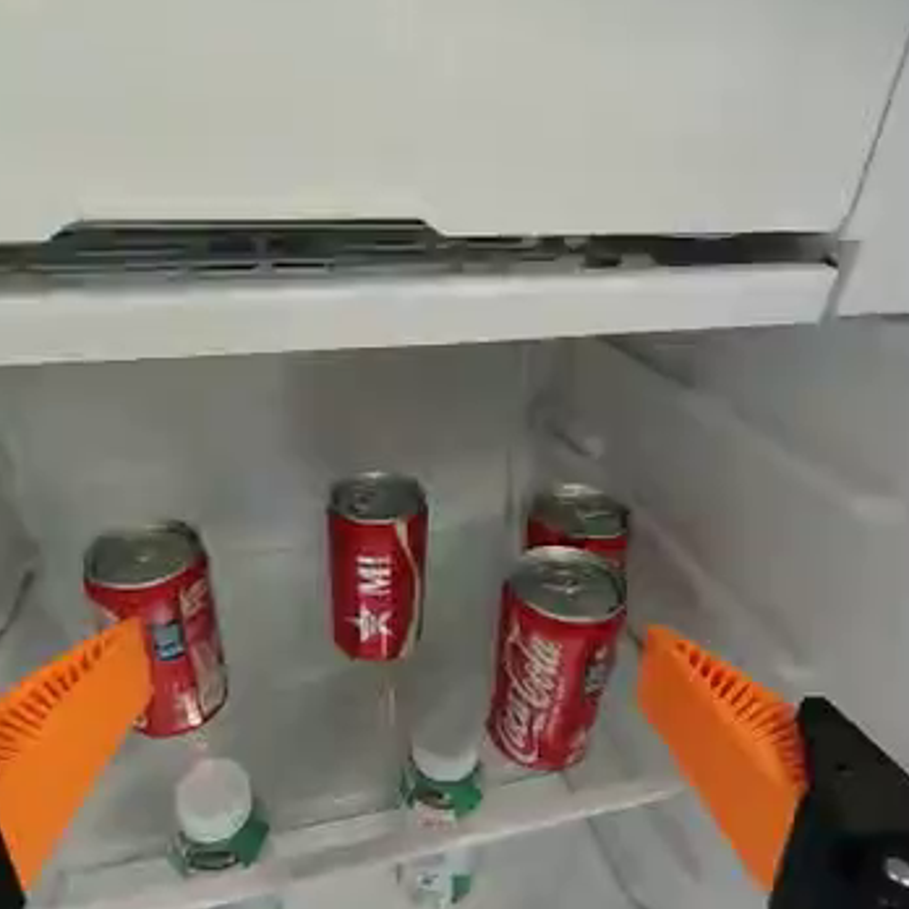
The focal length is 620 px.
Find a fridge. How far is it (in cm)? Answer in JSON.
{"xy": [19, 205], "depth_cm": 12.3}
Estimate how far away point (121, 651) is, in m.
0.161
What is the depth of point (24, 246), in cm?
13.6
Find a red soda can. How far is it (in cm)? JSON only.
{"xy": [565, 591], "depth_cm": 28.1}
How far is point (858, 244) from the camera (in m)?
0.183
